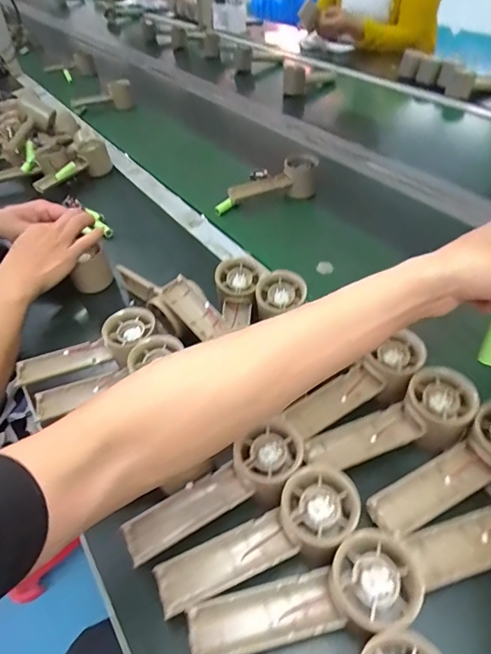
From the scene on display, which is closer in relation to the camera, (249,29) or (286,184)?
(286,184)

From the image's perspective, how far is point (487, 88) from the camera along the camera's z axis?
104.1 centimetres

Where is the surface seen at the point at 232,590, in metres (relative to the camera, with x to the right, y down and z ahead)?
(-0.009, 0.188, 0.293)

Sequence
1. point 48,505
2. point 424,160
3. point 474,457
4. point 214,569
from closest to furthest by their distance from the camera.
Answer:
point 48,505 < point 214,569 < point 474,457 < point 424,160

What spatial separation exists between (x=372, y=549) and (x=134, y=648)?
0.195 m

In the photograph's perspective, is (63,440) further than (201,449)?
No

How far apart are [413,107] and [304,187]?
1.675 m

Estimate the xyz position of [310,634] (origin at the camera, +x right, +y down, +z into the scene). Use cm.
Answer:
(4.3, 20.3, 27.2)

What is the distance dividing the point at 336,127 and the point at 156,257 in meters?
0.901

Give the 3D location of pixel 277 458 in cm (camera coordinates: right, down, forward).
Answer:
(2.7, 11.0, 34.5)

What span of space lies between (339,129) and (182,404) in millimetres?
1386

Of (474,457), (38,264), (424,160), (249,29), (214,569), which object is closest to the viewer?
(214,569)

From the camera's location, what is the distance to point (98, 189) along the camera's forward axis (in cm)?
77.8

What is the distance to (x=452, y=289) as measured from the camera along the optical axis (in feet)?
0.903

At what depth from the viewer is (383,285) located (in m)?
0.269

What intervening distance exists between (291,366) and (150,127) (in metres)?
1.175

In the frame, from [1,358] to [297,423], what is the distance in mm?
339

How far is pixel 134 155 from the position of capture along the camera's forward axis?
4.230 ft

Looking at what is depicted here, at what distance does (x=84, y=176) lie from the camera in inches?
31.43

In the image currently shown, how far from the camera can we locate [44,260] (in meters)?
0.507

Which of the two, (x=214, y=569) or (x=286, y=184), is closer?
(x=214, y=569)

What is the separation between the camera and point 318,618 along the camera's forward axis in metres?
0.277

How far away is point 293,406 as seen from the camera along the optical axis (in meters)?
0.389
